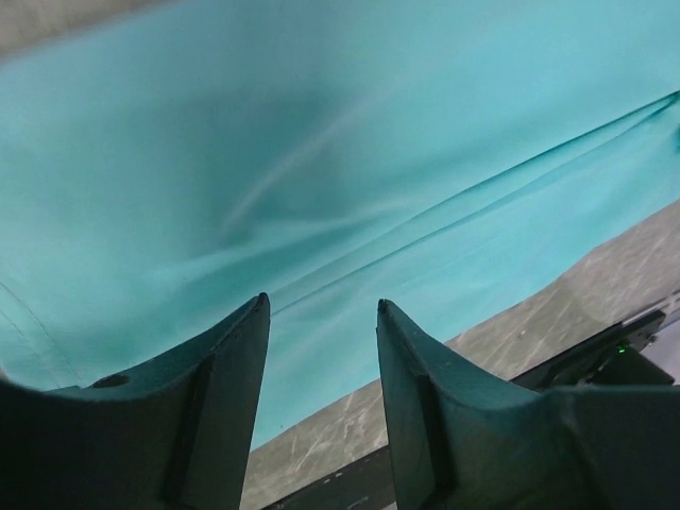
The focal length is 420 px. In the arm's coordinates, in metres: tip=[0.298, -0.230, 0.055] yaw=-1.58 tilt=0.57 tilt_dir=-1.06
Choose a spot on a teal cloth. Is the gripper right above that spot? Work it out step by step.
Teal cloth: at (332, 156)
Spot straight below the gripper: (275, 245)
Error right in the image ≈ 0.028 m
Error up in the image ≈ 0.035 m
Image right, in the arm's axes = (cos(yaw), sin(yaw)) = (cos(-1.58), sin(-1.58)) = (-0.009, -1.000)
Image up, in the arm's axes = (-sin(yaw), cos(yaw)) = (1.000, -0.009)
Move = error right · image right + error up · image up = 0.028 · (-0.009, -1.000) + 0.035 · (1.000, -0.009) = (0.035, -0.028) m
Target = tip + move = (0.298, -0.230) + (0.035, -0.028) = (0.333, -0.258) m
Distance to move = √(0.035² + (-0.028)²) = 0.045 m
Lined up (within 0.02 m)? 0.045 ≥ 0.02, so no
